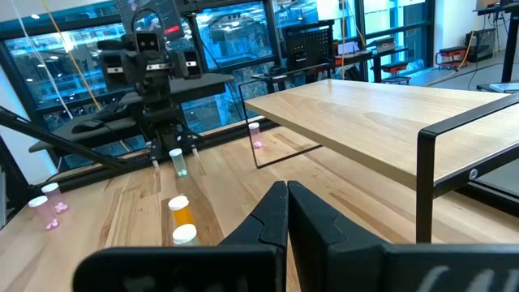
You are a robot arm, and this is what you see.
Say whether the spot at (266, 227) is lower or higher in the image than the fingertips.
lower
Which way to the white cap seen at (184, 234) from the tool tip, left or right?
left
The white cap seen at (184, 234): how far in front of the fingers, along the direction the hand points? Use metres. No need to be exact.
0.15 m
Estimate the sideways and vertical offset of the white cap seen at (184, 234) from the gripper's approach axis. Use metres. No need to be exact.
left 0.10 m, down 0.14 m
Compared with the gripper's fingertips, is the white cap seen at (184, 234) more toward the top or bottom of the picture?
bottom
